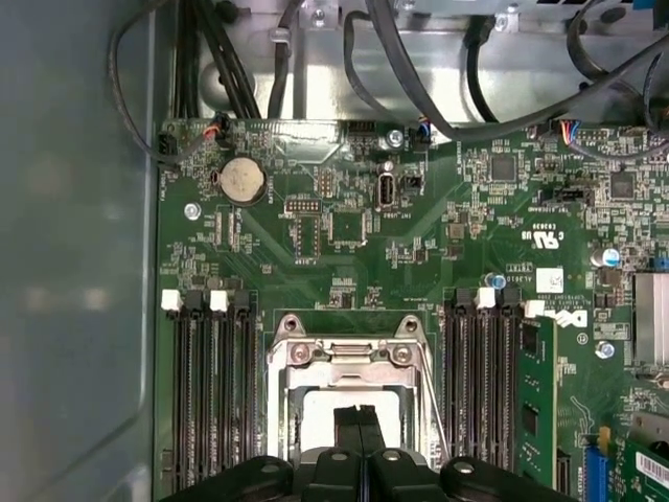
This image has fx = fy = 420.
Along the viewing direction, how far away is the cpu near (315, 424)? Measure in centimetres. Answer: 18.2
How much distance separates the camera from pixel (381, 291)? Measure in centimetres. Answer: 19.3
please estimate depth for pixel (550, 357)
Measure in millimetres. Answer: 164
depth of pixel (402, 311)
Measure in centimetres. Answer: 19.3
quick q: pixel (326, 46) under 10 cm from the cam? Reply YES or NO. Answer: NO
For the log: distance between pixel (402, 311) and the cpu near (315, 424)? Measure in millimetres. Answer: 64
